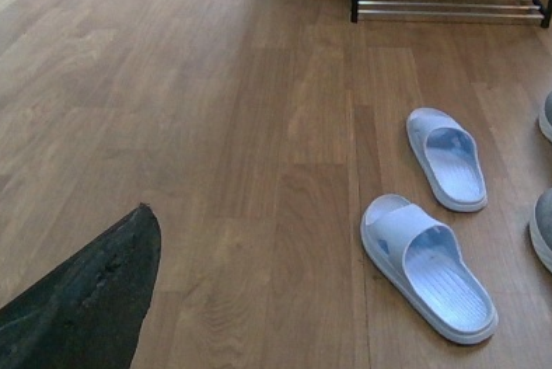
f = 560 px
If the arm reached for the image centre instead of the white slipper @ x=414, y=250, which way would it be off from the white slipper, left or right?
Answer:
left
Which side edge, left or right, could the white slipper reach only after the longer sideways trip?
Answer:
left
